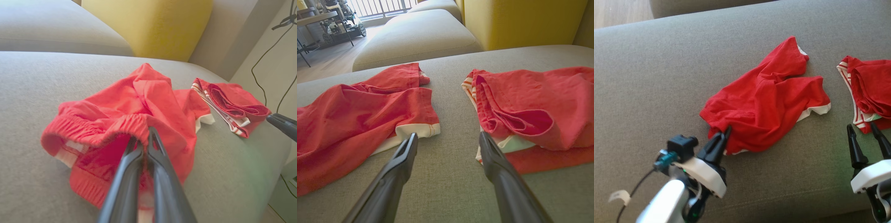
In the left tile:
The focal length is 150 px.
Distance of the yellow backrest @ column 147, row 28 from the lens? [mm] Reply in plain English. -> From where the picture was taken, the yellow backrest @ column 147, row 28 is about 694 millimetres away.
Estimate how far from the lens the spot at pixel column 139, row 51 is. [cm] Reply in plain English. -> The depth of the spot at pixel column 139, row 51 is 75.2 centimetres.
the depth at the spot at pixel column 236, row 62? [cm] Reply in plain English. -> Measured from the camera, the spot at pixel column 236, row 62 is 86.8 centimetres away.
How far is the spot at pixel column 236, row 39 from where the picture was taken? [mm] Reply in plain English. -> The spot at pixel column 236, row 39 has a depth from the camera of 720 millimetres.
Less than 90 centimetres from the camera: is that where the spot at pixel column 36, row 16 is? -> Yes
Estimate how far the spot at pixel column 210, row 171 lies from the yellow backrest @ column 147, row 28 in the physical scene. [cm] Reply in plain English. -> The estimated distance from the spot at pixel column 210, row 171 to the yellow backrest @ column 147, row 28 is 66.9 centimetres.
